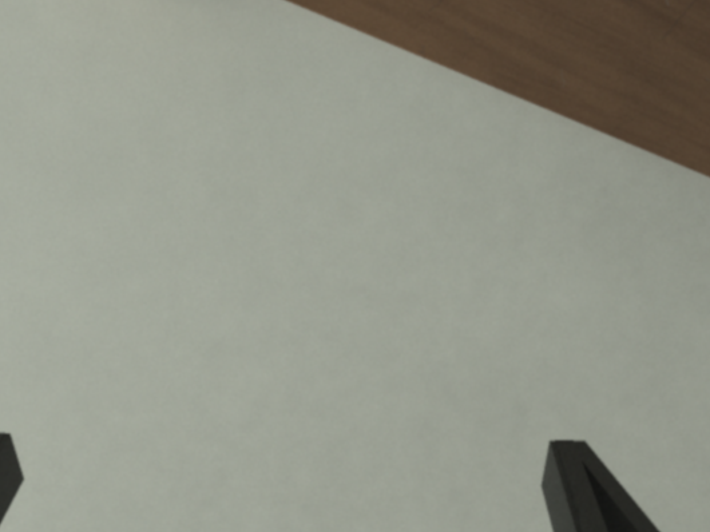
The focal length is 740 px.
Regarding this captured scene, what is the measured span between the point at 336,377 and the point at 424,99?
0.091 meters

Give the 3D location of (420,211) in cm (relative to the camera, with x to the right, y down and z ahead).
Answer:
(2.1, -1.7, 23.5)

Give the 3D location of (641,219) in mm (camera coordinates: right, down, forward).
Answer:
(101, -16, 259)

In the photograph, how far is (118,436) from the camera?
0.219m

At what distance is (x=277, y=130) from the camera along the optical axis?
0.217 metres

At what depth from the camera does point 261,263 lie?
0.223m

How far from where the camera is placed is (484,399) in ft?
0.830

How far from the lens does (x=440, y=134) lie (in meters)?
0.232

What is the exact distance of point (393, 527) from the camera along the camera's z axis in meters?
0.251

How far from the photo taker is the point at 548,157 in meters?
0.245

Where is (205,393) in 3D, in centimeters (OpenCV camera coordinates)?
(-4.5, 3.8, 22.4)

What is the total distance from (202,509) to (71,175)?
108 mm

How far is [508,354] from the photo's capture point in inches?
9.96

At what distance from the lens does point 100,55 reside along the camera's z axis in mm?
200
